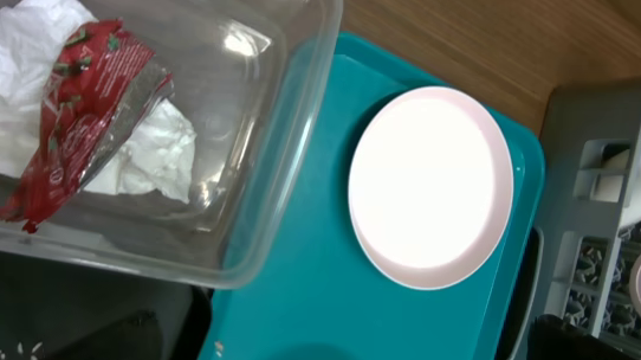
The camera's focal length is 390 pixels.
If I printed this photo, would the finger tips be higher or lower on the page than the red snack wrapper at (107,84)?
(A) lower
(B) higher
(A)
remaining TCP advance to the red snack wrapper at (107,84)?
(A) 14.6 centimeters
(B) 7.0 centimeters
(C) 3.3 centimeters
(A)
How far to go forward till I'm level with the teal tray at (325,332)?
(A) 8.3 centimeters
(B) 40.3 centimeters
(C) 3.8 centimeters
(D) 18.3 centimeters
(D)
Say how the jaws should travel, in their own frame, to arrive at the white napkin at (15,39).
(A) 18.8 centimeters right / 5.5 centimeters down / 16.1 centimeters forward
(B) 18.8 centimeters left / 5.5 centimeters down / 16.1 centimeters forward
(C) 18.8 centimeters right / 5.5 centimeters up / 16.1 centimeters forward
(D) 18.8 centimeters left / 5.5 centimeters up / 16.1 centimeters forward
(D)
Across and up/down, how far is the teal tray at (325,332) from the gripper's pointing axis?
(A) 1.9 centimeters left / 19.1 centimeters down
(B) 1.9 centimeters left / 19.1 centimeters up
(A)
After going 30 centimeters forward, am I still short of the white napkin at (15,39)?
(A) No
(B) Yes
(A)
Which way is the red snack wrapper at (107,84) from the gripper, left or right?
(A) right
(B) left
(B)
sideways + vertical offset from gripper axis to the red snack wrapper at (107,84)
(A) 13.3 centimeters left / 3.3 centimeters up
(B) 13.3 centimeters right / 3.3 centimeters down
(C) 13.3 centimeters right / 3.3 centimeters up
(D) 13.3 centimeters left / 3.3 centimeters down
(A)
